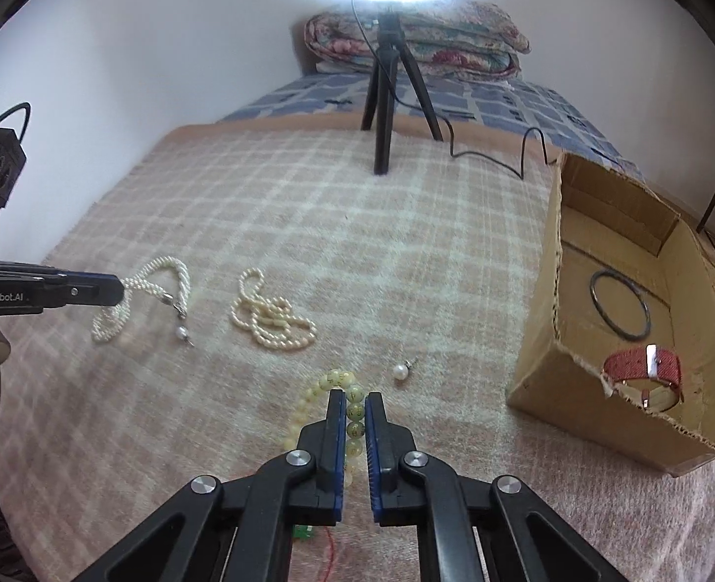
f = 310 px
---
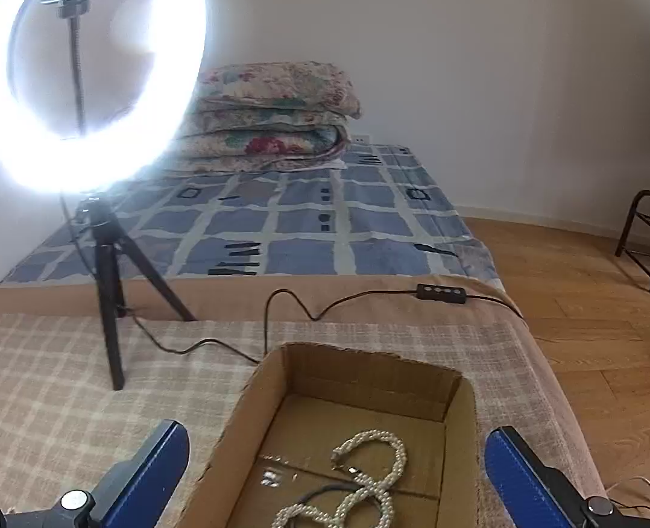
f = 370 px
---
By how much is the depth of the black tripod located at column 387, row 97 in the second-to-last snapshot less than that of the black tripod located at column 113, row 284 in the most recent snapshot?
57 mm
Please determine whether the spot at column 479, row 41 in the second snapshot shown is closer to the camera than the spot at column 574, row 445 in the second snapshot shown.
no
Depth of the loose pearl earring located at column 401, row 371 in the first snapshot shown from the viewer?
165 mm
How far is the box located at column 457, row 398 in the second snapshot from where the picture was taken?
285 mm
